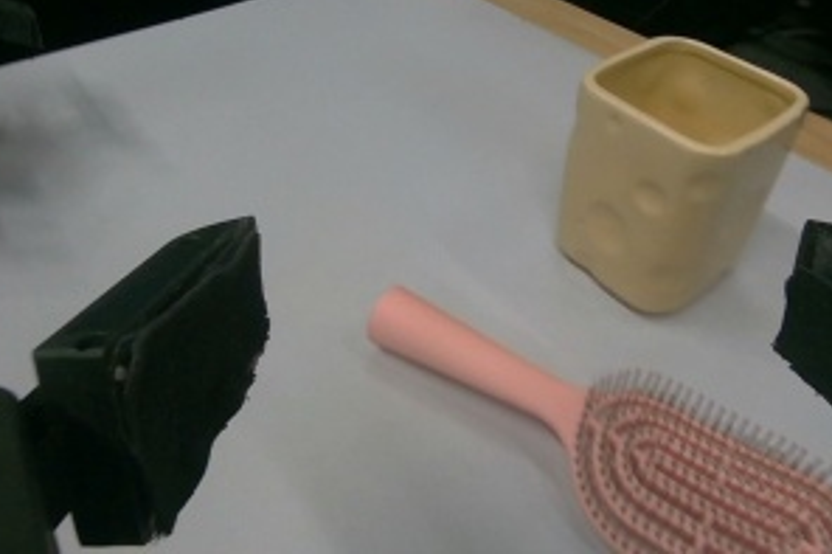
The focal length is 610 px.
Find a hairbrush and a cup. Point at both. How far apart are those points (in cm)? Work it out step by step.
Hairbrush: at (625, 428), depth ≈ 25.4 cm
Cup: at (678, 170), depth ≈ 25.6 cm
Gap across the image ≈ 11.0 cm
Depth gap = 25.6 - 25.4 = 0.2 cm
Distance = √(gap across the image² + depth gap²) = √(11.0² + 0.2²) = 11.0 cm
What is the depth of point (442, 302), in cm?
32.6
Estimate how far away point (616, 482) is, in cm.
24.1
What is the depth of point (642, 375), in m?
0.295
